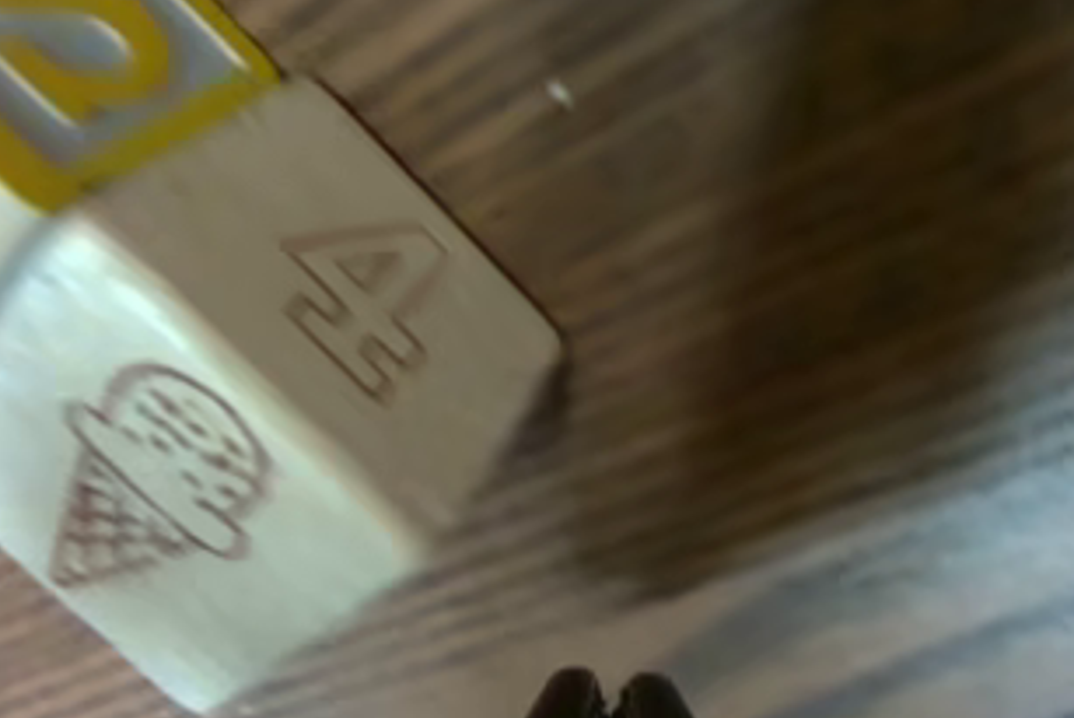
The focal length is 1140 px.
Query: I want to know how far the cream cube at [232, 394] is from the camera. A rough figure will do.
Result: Close to 7 centimetres.
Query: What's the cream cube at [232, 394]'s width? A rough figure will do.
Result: 4 centimetres wide.
